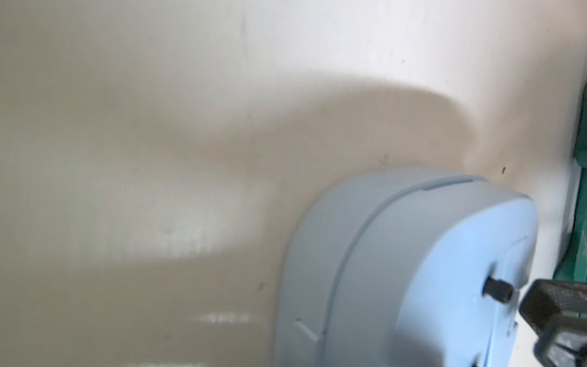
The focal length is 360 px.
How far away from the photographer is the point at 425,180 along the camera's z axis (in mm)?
97

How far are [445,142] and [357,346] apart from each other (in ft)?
0.26

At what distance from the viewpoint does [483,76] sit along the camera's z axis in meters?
0.13

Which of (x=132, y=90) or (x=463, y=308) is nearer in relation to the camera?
(x=132, y=90)

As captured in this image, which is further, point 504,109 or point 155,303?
point 504,109

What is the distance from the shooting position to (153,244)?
78 millimetres

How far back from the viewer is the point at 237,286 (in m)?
0.09

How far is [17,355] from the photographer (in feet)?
0.23

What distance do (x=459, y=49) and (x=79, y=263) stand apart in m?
0.12

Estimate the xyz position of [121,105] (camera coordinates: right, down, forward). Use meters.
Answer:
(-0.028, -0.012, 0.068)

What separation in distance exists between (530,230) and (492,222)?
3.9cm

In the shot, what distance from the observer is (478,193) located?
9.6 centimetres

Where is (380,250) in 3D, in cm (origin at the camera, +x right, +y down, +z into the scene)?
(2.1, 1.5, 8.1)

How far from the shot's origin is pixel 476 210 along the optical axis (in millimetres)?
88

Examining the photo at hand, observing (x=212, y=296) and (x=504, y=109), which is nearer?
(x=212, y=296)

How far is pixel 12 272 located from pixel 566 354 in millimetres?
162

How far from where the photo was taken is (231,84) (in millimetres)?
76

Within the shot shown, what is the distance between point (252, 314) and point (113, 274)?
0.04m

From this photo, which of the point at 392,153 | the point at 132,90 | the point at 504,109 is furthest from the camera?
the point at 504,109

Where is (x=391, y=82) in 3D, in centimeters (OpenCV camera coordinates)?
(2.9, -2.7, 10.0)

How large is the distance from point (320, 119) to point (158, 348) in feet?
0.20

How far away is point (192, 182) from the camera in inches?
3.10

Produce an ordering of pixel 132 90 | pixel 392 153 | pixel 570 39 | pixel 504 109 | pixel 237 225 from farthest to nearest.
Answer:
pixel 570 39, pixel 504 109, pixel 392 153, pixel 237 225, pixel 132 90
